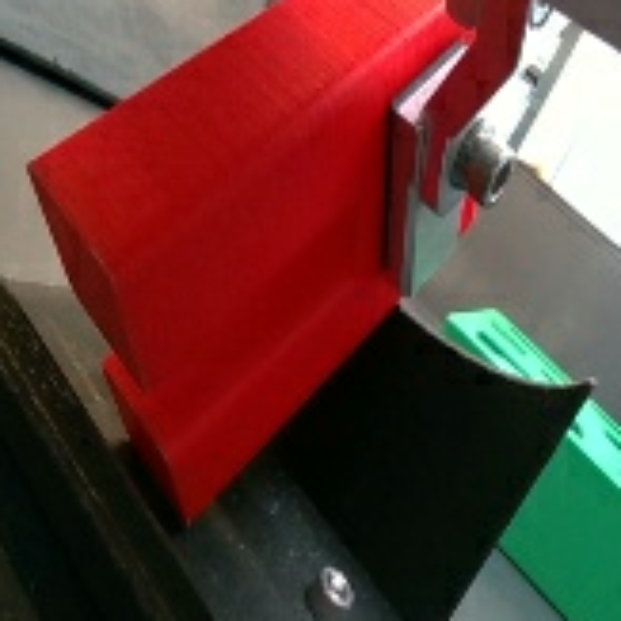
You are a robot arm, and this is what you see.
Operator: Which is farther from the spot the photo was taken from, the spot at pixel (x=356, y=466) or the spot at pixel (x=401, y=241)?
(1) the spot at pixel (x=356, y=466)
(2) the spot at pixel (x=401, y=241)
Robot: 1
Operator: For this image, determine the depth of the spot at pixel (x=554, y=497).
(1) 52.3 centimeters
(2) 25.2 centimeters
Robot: 2
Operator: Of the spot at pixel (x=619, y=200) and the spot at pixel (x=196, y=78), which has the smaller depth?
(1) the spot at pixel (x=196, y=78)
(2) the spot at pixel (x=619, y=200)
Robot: 1
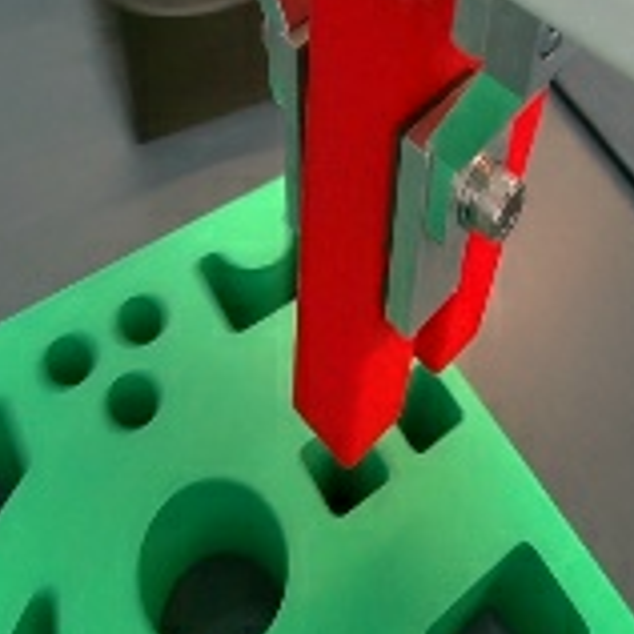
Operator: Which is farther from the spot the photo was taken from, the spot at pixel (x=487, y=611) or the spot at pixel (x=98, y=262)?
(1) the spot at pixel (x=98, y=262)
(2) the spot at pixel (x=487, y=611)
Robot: 1
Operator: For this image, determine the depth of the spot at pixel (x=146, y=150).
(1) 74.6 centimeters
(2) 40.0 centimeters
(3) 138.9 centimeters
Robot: 2
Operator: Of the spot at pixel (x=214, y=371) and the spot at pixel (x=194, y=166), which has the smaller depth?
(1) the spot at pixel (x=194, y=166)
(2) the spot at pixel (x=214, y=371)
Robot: 2
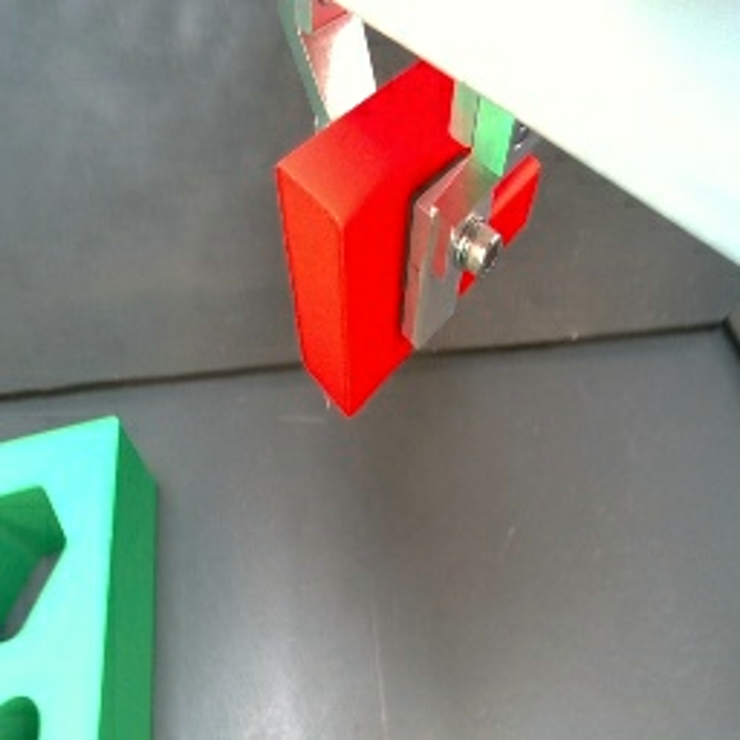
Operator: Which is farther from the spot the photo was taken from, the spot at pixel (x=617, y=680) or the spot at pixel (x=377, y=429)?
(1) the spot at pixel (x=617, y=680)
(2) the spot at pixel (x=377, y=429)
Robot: 2
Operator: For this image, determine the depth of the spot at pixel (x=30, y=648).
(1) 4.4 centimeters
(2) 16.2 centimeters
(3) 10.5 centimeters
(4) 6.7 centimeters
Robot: 2
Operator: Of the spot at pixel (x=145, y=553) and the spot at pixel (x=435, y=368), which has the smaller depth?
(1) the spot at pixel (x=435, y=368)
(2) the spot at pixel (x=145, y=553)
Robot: 2
